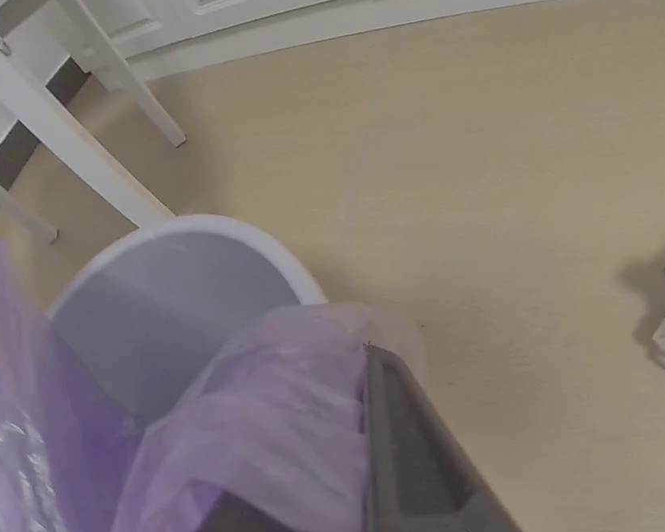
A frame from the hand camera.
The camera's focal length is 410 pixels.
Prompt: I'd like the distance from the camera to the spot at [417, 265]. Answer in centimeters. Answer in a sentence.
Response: The distance from the camera to the spot at [417, 265] comes out to 44.4 centimeters.

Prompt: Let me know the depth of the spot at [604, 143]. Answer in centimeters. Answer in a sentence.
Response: The camera depth at the spot at [604, 143] is 40.6 centimeters.

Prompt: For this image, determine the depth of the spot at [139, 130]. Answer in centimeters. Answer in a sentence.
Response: Along the camera's viewing axis, the spot at [139, 130] is 81.3 centimeters out.

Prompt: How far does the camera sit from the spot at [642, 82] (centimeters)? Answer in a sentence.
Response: The camera is separated from the spot at [642, 82] by 41.2 centimeters.

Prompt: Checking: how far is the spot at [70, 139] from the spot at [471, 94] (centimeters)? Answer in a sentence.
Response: A straight line from the spot at [70, 139] to the spot at [471, 94] would be 48.5 centimeters long.

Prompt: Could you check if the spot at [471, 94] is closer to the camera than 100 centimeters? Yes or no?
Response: Yes

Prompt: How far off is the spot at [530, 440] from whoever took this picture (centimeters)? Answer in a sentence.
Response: In camera coordinates, the spot at [530, 440] has a depth of 33.1 centimeters.

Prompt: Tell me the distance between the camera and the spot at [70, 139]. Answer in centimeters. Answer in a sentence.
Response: The distance from the camera to the spot at [70, 139] is 28.2 centimeters.

